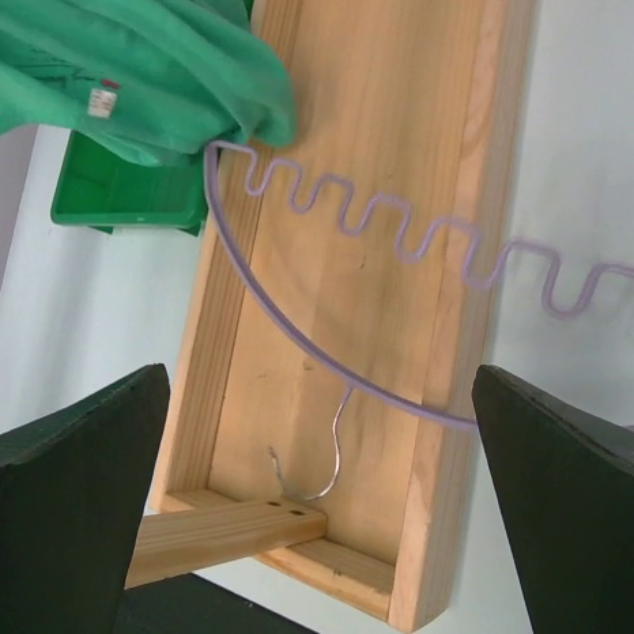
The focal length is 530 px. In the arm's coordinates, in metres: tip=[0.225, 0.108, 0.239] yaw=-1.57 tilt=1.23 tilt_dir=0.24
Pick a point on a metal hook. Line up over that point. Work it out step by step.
Metal hook: at (335, 429)
Spot straight below the gripper: (531, 417)
Offset right in the picture ≈ -0.142 m
Offset up in the picture ≈ -0.001 m
Picture right, in the arm's axes = (cos(yaw), sin(yaw)) = (cos(-1.57), sin(-1.57)) = (0.001, -1.000)
Picture up, in the arm's axes = (-sin(yaw), cos(yaw)) = (1.000, 0.001)
Move = offset right * picture right + offset up * picture up = -0.142 * (0.001, -1.000) + (-0.001) * (1.000, 0.001) = (-0.001, 0.142) m
Goal = tip + move = (0.225, 0.108) + (-0.001, 0.142) = (0.224, 0.250) m
Length of the move = sqrt((-0.001)^2 + 0.142^2) = 0.142 m
Lined up before the move (within 0.02 m)? 0.142 >= 0.02, so no
